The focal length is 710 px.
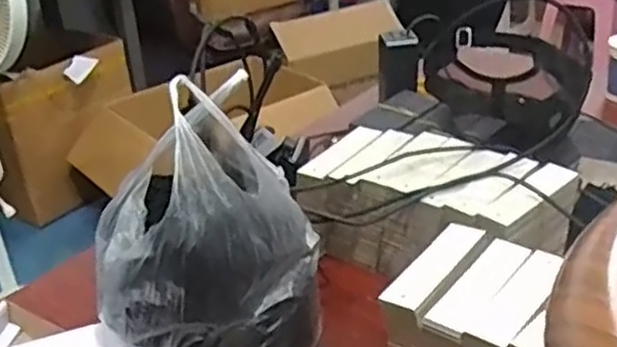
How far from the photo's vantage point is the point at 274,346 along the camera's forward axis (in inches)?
21.77

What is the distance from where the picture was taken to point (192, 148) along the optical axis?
0.50 metres

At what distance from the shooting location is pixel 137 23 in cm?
244.4

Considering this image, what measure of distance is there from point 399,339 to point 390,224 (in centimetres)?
17.8

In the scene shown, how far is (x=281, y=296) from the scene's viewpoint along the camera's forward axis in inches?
21.81

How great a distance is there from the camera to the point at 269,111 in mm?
2003

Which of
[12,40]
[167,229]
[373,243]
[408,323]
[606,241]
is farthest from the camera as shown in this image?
[12,40]

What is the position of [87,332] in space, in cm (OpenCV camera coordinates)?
(-19.0, 13.7, 59.7)

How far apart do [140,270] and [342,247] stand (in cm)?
30.8

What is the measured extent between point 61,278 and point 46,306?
0.03m

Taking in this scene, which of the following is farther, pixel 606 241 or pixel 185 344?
pixel 185 344

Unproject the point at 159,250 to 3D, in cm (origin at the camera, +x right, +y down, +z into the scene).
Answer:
(-10.5, 5.5, 49.7)

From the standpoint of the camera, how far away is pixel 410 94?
1008mm

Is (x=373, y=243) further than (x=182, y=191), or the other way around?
(x=373, y=243)

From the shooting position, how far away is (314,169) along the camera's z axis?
29.57 inches

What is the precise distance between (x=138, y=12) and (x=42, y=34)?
359 millimetres

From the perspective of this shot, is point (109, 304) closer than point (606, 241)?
No

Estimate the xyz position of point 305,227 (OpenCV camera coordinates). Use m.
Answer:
(-0.003, 0.046, 0.603)

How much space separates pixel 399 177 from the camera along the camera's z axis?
0.73 m

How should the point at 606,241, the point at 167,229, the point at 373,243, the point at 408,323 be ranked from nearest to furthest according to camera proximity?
the point at 606,241
the point at 167,229
the point at 408,323
the point at 373,243

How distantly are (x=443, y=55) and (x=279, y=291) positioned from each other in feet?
1.26

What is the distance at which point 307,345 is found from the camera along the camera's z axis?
57.9 centimetres

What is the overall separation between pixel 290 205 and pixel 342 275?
20.6 centimetres
